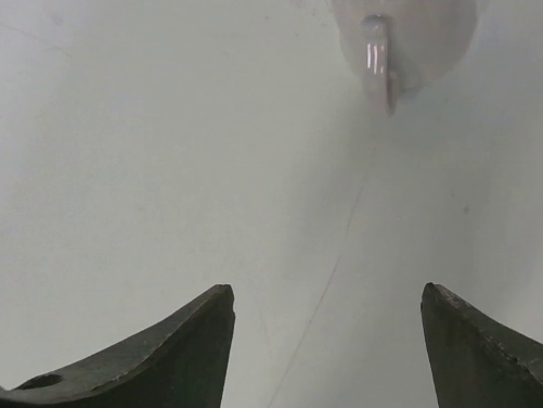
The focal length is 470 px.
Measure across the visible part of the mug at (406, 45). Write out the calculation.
True size ≈ 8.2 cm
Opposite edges: (340, 45), (468, 45)
Apparent size = 468 − 340 = 128 px
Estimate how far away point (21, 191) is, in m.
0.383
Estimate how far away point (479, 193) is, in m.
0.283
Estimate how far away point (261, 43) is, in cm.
32.8
